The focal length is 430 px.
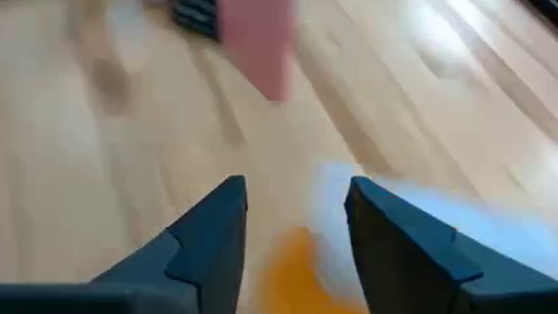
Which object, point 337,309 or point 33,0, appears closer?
point 337,309

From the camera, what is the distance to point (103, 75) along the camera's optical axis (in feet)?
1.516

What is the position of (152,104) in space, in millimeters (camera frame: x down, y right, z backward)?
(-55, -134, -448)

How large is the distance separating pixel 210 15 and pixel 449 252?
0.473 metres

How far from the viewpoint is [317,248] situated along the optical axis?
1.272 feet

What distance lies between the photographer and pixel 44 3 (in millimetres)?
509

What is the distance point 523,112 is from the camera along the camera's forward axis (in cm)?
47.2

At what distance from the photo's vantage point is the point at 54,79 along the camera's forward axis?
457mm

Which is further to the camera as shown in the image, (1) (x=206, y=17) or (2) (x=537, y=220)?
(1) (x=206, y=17)

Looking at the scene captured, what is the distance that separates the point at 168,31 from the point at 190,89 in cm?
9.2

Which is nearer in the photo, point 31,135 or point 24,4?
point 31,135

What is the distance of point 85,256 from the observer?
37.1 cm

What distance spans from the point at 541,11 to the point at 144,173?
0.528 m

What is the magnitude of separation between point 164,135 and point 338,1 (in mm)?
279

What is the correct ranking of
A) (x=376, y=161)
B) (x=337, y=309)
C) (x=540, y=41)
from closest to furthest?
(x=337, y=309)
(x=376, y=161)
(x=540, y=41)

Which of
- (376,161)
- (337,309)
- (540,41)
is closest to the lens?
(337,309)

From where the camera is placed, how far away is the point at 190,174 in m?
0.414

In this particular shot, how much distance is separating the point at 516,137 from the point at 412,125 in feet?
0.360

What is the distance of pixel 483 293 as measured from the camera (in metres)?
0.058

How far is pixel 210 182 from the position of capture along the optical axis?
1.350 feet

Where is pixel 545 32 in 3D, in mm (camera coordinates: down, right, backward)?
(-155, 331, -533)

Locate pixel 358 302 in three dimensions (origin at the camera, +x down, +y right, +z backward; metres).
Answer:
(0.120, 0.065, -0.367)
